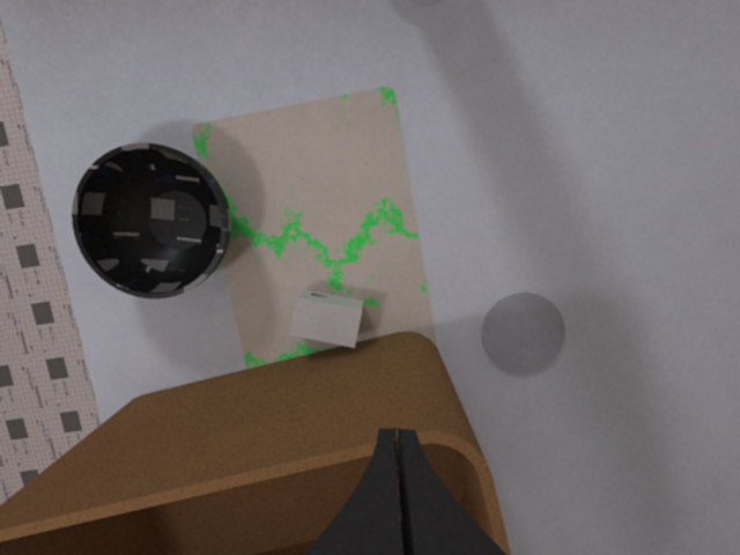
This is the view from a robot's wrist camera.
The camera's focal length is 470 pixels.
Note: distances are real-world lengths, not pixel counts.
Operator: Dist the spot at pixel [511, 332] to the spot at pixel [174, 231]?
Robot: 36cm
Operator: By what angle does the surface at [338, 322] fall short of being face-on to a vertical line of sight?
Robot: 0°
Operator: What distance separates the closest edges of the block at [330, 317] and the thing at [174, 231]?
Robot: 8cm
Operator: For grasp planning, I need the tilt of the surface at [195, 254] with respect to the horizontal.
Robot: 38°
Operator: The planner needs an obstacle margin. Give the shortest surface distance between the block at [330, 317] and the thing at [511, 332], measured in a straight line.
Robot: 13cm
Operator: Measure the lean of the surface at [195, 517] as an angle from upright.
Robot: 90°
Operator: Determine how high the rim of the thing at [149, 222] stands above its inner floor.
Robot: 6cm
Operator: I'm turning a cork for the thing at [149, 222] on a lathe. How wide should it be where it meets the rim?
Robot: 13cm
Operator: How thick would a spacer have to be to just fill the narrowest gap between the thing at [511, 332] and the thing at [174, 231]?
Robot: 27cm
